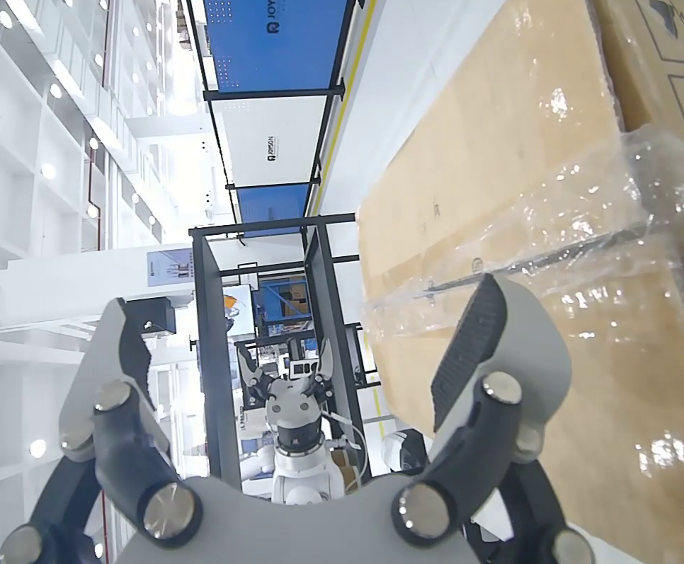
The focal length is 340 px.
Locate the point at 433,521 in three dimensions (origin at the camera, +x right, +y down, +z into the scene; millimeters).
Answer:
(15, 39, 58)

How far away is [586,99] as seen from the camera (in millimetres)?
127

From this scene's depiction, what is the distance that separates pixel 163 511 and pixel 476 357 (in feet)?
0.237

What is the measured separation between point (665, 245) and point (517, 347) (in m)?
0.076

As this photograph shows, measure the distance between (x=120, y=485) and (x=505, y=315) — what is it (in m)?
0.091

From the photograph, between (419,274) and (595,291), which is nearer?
(595,291)

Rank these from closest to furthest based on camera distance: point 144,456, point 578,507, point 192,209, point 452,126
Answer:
point 144,456 < point 578,507 < point 452,126 < point 192,209

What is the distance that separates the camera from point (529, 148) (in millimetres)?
157

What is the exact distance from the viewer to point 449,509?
62 mm

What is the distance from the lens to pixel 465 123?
199mm

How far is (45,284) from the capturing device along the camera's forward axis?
2.682m

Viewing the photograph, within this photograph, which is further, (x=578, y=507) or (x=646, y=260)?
(x=578, y=507)

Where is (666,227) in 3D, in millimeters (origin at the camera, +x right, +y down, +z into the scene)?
(105, -17, 112)

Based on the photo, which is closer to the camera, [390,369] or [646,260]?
[646,260]

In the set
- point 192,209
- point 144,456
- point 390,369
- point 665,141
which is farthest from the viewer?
point 192,209

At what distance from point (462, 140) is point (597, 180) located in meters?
0.092

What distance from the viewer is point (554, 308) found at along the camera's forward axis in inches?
6.22

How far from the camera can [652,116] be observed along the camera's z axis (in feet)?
0.365

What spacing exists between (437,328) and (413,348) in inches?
2.11

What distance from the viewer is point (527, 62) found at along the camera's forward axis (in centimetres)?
14.9

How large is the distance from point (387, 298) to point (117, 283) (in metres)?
3.212

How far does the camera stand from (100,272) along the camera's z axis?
111.06 inches

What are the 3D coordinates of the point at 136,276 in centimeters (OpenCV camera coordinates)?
(-183.8, -1.9, 287.9)
